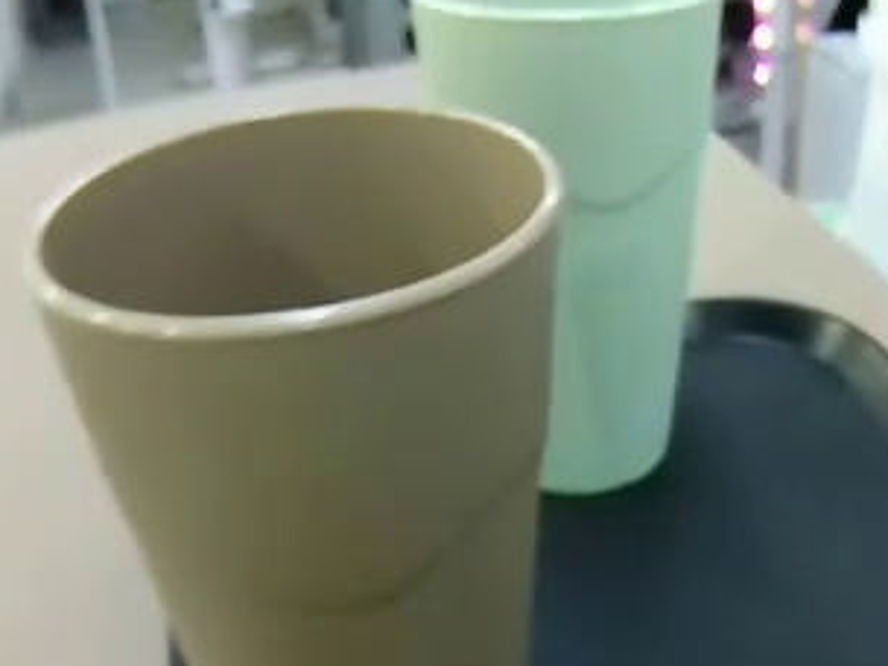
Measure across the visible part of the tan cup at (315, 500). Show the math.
Real span: about 7.0 cm
Opposite edges: (115, 491), (535, 511)
Apparent span = sqrt((535 - 115)^2 + (511 - 491)^2) = 420 px
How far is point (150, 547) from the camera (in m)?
0.17
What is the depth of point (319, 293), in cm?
21.6
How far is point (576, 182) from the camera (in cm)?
26.9
